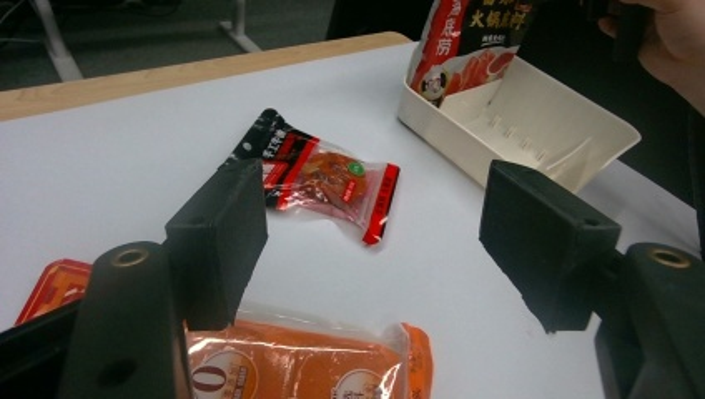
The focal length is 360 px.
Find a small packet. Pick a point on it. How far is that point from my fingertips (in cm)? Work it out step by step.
Where the fingertips would meet: pixel (368, 184), depth ≈ 10.8 cm
Small packet: pixel (316, 178), depth ≈ 32.4 cm
Forward = object depth − fingertip depth = 32.4 − 10.8 = 21.6 cm
Right of the fingertips ≈ -3.7 cm
Down from the fingertips ≈ -1.4 cm
Total distance = √(forward² + right² + down²) = √(21.6² + (-3.7)² + (-1.4)²) = 22.0 cm
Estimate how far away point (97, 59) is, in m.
1.464
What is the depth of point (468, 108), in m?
0.459
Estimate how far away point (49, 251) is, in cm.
24.5
